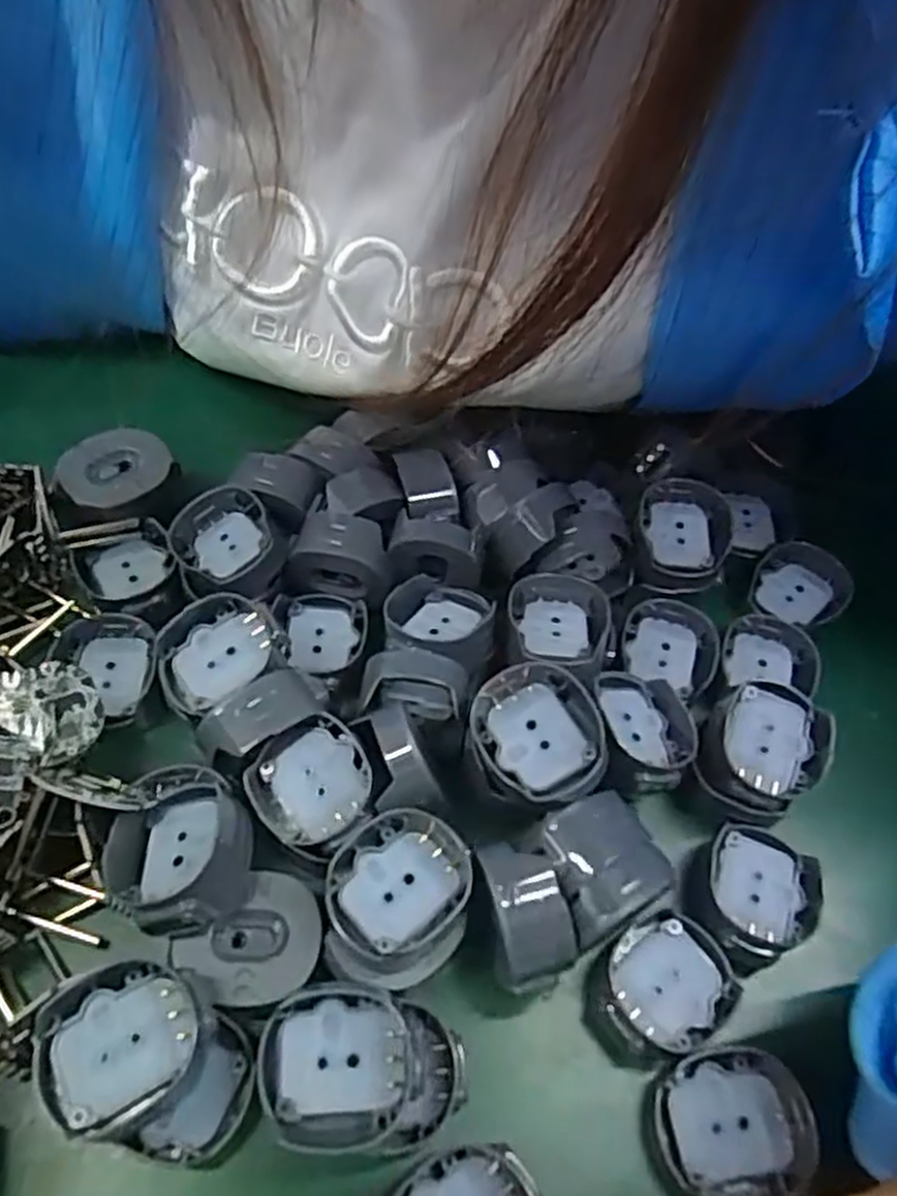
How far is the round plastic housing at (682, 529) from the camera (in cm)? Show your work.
Edges: (682, 478), (682, 594)
True size ≈ 3.1 cm
Size in pixels = 594 - 478 = 116 px
Focal length ≈ 820 px
Distance = focal length · true size / size in pixels = 820 · 3.1 / 116 = 21.9 cm
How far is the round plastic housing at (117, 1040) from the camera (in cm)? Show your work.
Edges: (121, 963), (121, 1141)
True size ≈ 3.2 cm
Size in pixels = 1141 - 963 = 178 px
Distance = focal length · true size / size in pixels = 820 · 3.2 / 178 = 14.7 cm
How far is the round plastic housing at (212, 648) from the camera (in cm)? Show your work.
Edges: (161, 688), (271, 615)
True size ≈ 3.1 cm
Size in pixels = √((271 - 161)² + (688 - 615)²) = 132 px
Distance = focal length · true size / size in pixels = 820 · 3.1 / 132 = 19.3 cm
